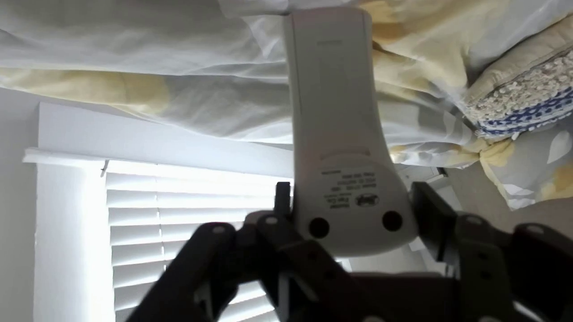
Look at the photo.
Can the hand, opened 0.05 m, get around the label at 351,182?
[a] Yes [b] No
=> a
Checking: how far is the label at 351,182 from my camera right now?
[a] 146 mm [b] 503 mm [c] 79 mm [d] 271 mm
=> a
